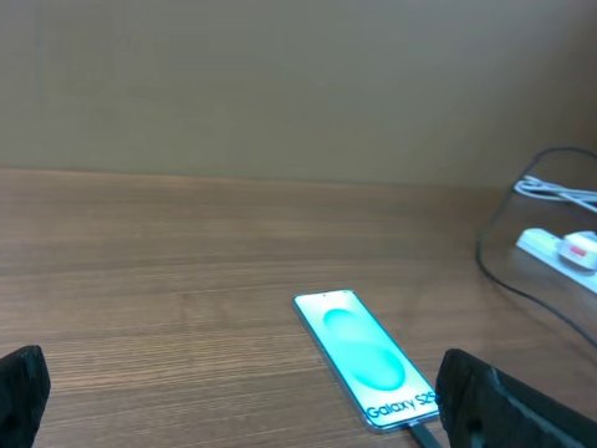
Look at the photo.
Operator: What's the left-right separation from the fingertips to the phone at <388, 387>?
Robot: 0.110 m right.
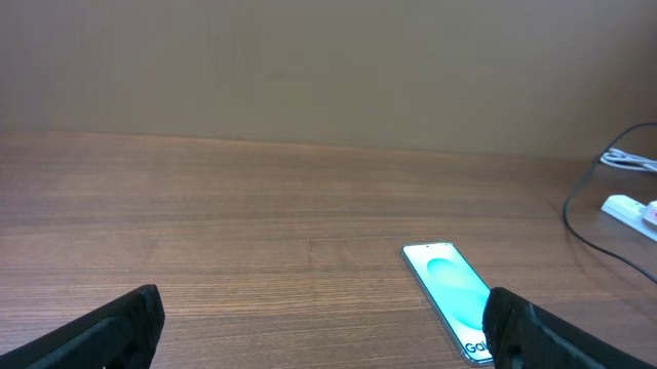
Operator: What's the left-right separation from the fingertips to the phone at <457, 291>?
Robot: 0.131 m right.
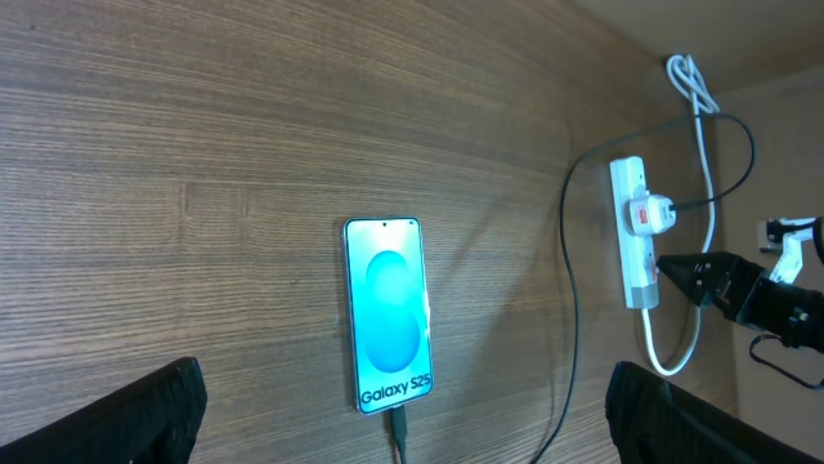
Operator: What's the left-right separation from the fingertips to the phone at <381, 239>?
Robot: 0.024 m left.
